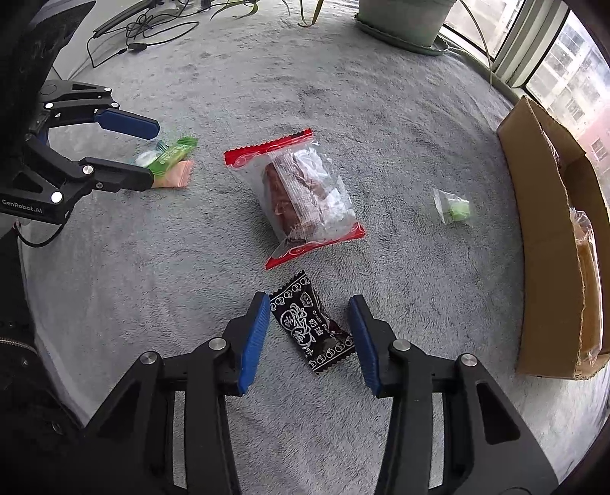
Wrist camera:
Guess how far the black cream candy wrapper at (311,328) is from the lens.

0.117 m from the camera.

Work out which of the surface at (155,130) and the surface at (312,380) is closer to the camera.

Going with the surface at (312,380).

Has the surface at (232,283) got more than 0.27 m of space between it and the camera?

no

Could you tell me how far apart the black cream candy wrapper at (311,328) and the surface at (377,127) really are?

Close to 0.153 m.

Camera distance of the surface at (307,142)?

Maybe 0.121 m.

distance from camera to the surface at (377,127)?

It's about 0.165 m away.

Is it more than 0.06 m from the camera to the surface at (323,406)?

yes

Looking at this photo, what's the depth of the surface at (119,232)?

Roughly 0.134 m.

